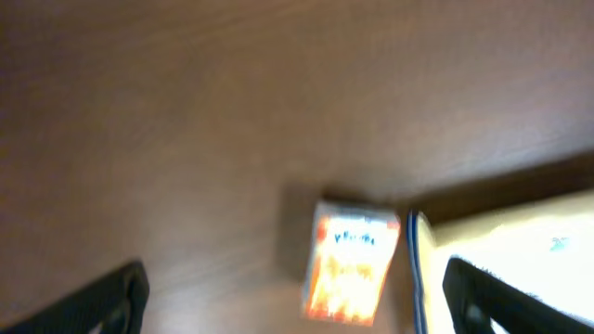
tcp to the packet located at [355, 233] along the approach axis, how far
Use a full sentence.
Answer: The fingertips would come level with the packet located at [355, 233] after a forward move of 7.9 cm.
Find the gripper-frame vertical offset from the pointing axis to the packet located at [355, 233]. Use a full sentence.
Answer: The up/down move of the end effector in its own frame that lines it up with the packet located at [355, 233] is 4.6 cm down.
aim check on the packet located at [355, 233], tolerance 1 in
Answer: no
